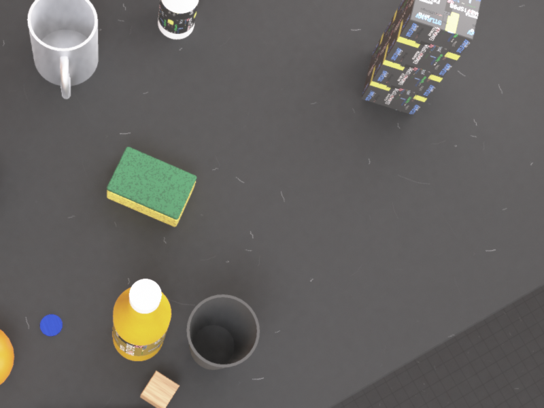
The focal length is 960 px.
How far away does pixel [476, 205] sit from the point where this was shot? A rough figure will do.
49 inches
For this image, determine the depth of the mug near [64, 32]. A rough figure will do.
48 inches
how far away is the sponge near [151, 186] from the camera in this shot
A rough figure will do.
45 inches
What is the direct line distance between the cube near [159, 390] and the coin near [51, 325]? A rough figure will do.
6 inches
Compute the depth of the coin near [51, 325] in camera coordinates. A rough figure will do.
44 inches
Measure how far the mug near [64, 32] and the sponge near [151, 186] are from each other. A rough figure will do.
10 inches
